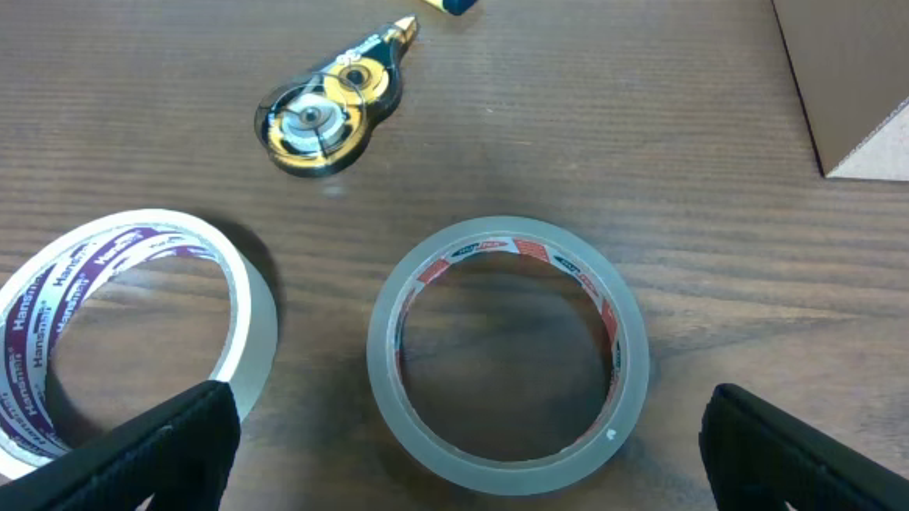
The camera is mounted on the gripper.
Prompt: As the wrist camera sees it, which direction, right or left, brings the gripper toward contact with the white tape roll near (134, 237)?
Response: left

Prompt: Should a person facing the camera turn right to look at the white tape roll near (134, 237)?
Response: yes

